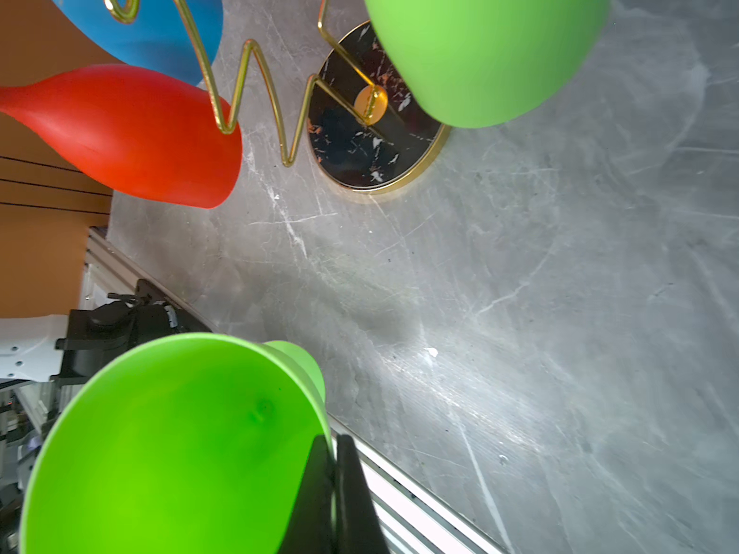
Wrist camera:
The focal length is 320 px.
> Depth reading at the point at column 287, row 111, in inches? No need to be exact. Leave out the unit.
15
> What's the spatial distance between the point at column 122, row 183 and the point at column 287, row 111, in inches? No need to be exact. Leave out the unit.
10
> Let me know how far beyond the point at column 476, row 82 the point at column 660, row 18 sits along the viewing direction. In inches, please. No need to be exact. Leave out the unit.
5
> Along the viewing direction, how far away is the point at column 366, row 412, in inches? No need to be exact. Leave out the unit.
14
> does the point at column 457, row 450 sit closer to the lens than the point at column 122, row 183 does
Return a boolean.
false
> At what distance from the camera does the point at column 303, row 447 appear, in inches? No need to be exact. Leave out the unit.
6
